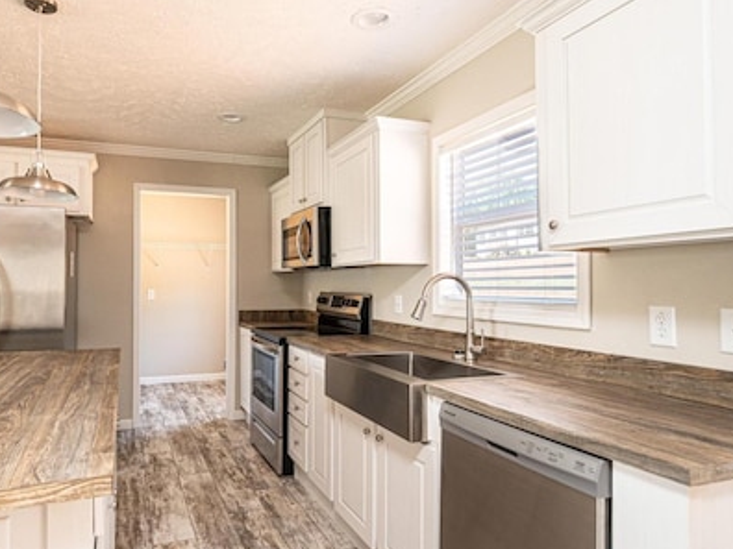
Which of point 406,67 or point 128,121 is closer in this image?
point 406,67

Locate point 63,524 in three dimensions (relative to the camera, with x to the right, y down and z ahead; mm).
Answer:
(-573, 471, 882)

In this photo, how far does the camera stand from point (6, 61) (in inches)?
95.2

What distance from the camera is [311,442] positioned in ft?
9.23

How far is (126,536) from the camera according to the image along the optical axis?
7.64ft

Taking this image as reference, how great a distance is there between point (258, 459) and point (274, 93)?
2.47 meters

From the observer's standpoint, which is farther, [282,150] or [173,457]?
[282,150]

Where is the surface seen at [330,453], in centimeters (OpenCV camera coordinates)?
(-20, 92, 258)

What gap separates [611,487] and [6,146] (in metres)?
3.94

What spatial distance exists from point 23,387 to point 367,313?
7.29 feet

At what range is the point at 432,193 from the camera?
9.36 feet

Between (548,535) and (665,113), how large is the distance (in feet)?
3.56

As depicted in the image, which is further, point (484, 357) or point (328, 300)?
point (328, 300)

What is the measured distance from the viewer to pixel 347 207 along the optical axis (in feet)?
10.2

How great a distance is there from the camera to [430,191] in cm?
286

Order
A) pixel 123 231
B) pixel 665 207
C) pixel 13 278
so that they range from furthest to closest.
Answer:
pixel 123 231 > pixel 13 278 > pixel 665 207

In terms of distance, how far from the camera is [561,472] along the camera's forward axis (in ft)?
4.18

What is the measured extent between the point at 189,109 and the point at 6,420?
2.63 meters

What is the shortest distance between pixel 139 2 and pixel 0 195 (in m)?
2.07

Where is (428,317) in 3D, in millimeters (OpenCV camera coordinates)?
(318, 236, 2858)

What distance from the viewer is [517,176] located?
2.33m

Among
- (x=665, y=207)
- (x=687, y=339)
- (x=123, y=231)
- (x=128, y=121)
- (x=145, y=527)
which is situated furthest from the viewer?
(x=123, y=231)

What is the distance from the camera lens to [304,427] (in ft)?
9.56
